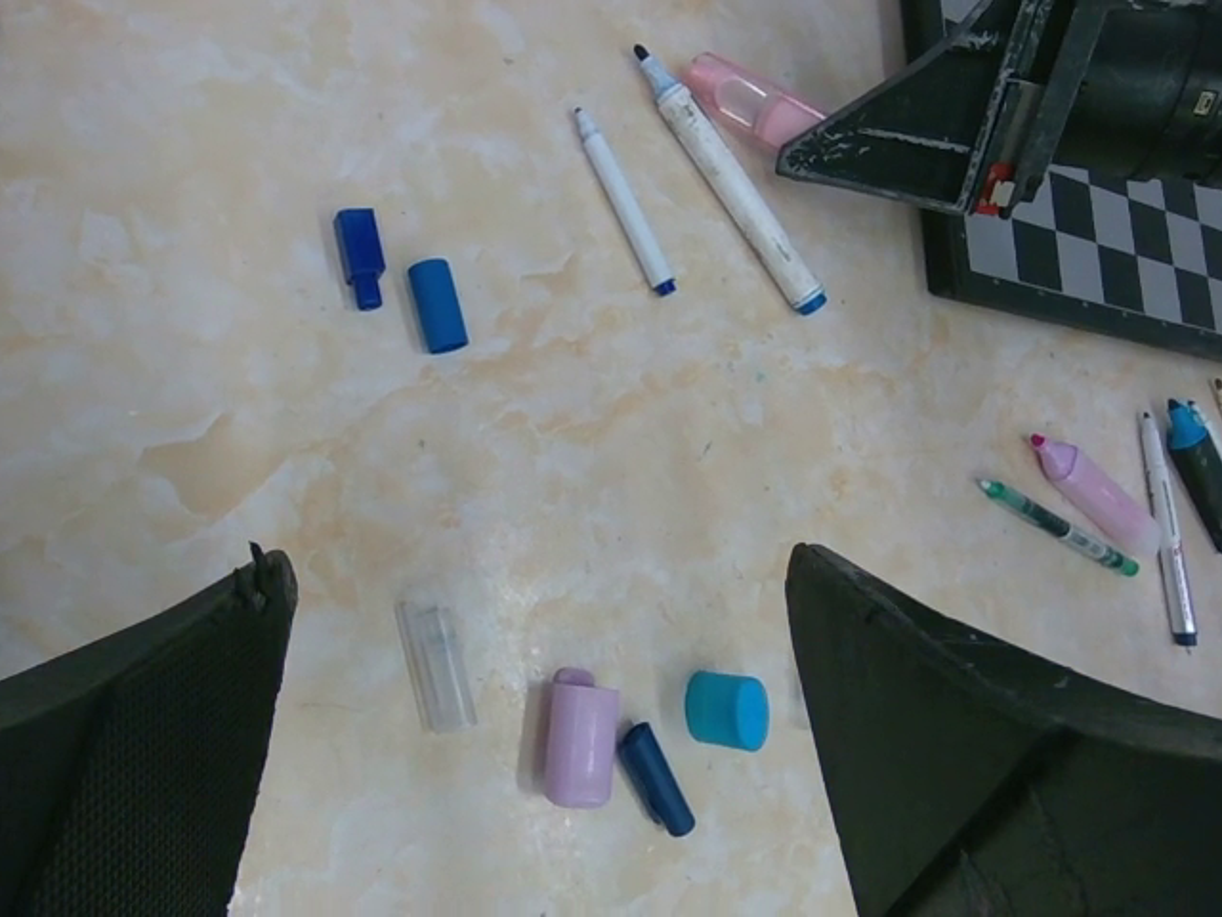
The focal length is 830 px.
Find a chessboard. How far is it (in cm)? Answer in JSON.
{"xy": [1137, 262], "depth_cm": 46.7}
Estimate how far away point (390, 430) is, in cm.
28.6
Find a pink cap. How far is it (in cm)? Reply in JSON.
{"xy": [749, 104], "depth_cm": 37.3}
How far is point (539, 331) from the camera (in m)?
0.318
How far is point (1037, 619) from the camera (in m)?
0.409
